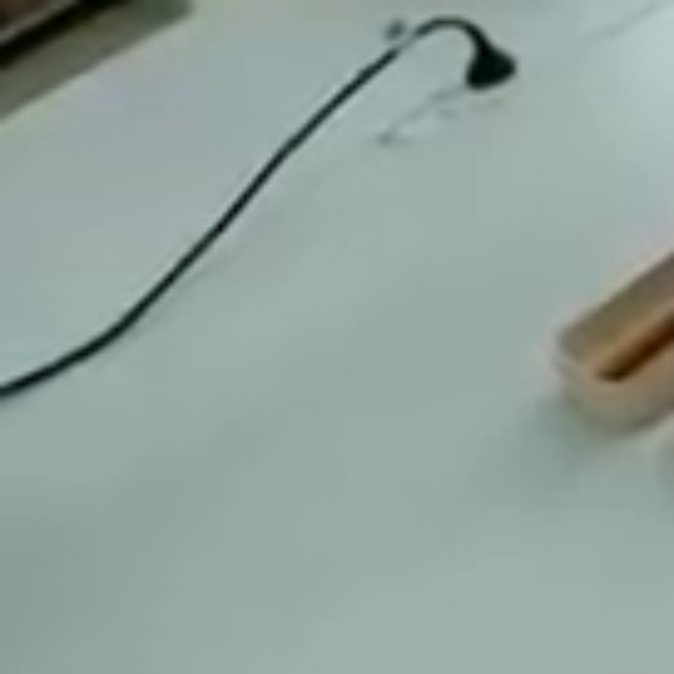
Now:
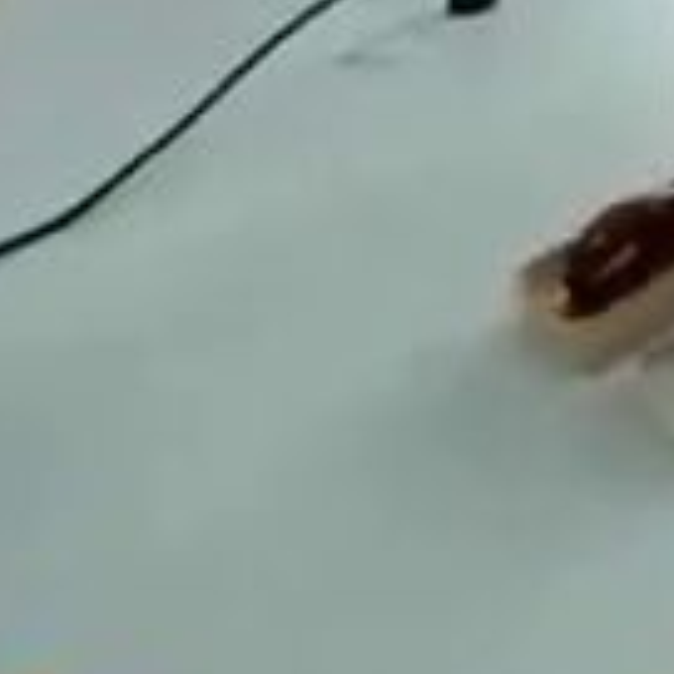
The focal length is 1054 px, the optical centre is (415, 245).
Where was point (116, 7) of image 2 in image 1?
[147, 113]
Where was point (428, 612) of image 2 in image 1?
out of view
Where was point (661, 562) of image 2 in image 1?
out of view
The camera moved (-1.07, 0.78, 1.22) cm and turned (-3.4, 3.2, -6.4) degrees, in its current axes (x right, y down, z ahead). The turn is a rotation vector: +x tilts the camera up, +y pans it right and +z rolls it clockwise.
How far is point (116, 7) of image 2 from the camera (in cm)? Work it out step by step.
Match in image 1: (147, 113)
Lens distortion: too large to triangulate
Depth: about 93.4 cm
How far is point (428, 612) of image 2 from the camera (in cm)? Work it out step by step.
Match in image 1: out of view, so can't triangulate
Depth: about 33.1 cm
